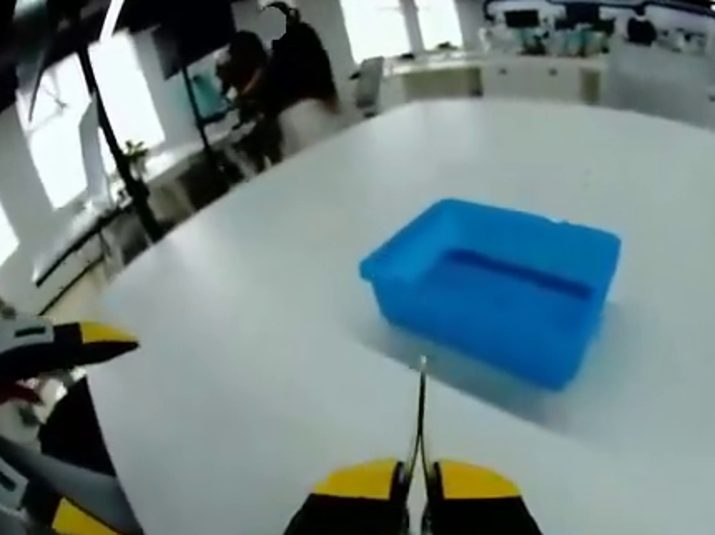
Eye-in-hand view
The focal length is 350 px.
Distance of point (391, 439) relative to the container seen at (493, 279)?
about 16.1 cm

Tell me: the container seen at (493, 279) or point (391, 439), which is nearer the camera?
point (391, 439)

how about point (546, 334), is it farther than 27 cm from the camera
Yes or no?
no

